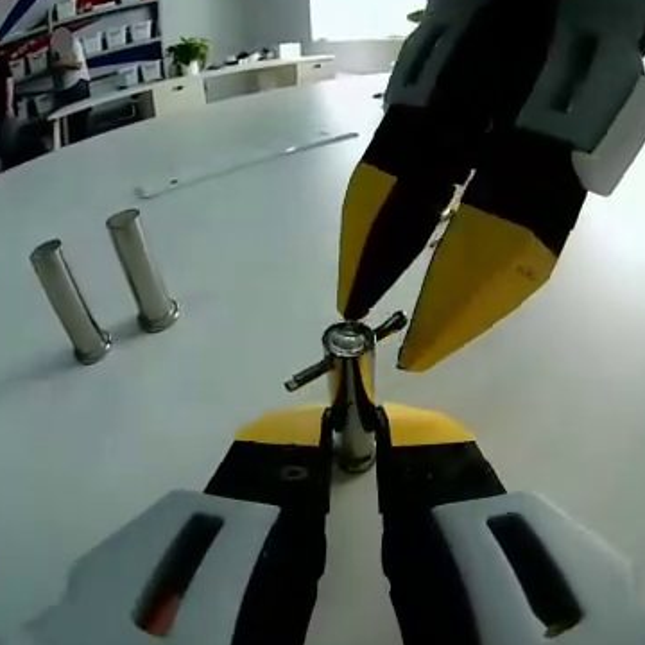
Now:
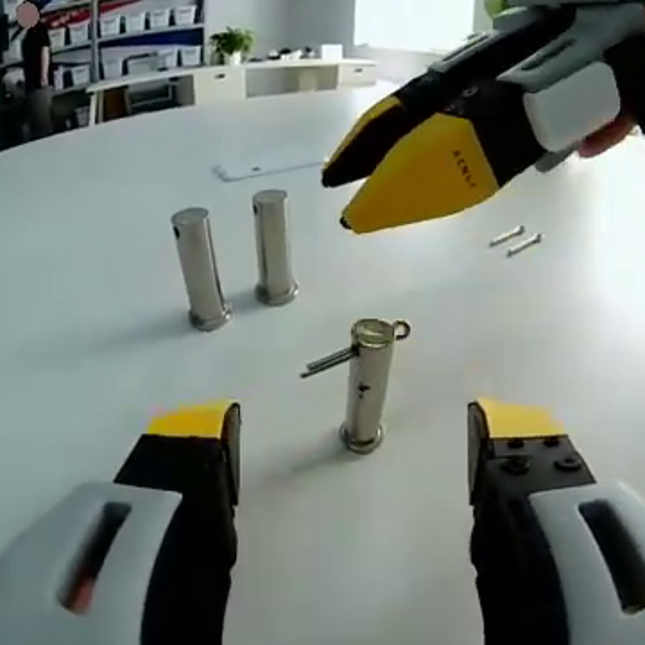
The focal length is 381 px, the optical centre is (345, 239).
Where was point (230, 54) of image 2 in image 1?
[187, 65]
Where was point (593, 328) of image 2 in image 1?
[536, 328]
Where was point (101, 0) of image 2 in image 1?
[56, 26]
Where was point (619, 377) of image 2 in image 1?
[567, 391]
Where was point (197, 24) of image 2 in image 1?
[154, 38]
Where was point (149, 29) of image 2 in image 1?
[107, 49]
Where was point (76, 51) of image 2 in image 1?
[37, 79]
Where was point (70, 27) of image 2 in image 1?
[29, 57]
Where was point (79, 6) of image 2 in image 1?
[36, 34]
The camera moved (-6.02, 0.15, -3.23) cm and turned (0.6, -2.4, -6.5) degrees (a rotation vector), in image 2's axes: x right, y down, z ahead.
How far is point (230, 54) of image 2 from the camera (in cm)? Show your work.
Same point in image 1: (187, 65)
Lens distortion: too large to triangulate
Estimated depth ≈ 292.5 cm
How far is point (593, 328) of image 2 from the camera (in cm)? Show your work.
Same point in image 1: (536, 328)
Lens distortion: too large to triangulate
Estimated depth ≈ 20.3 cm
